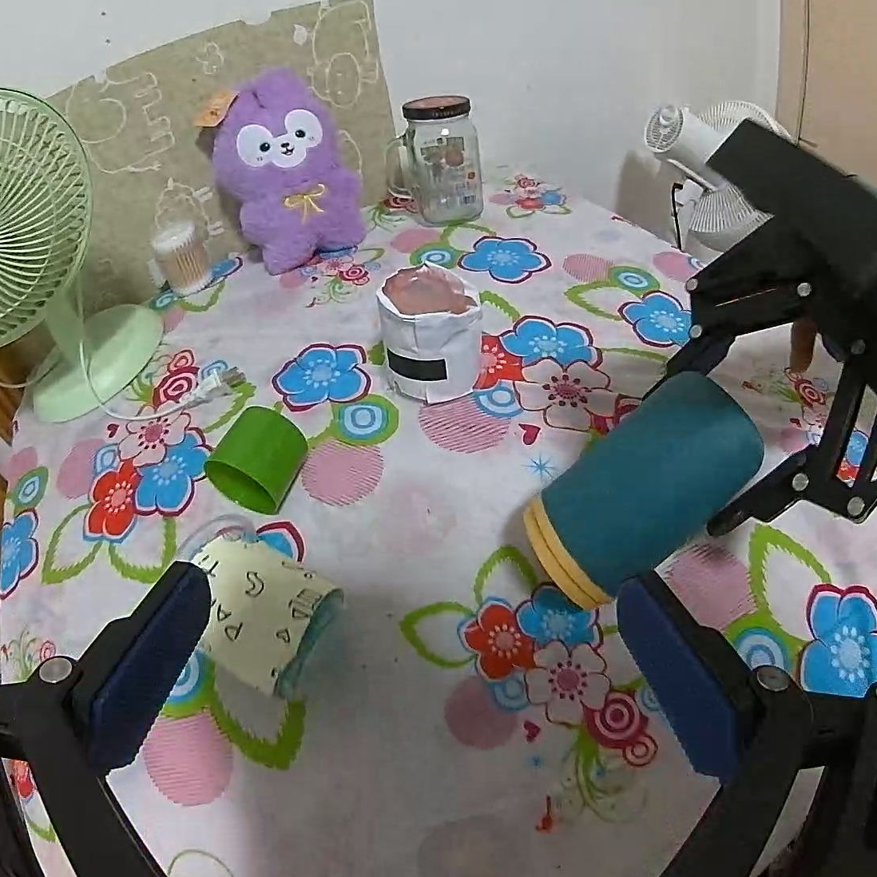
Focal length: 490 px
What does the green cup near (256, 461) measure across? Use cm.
Approximately 5.0 centimeters
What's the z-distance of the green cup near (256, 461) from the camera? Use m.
Approximately 0.271 meters
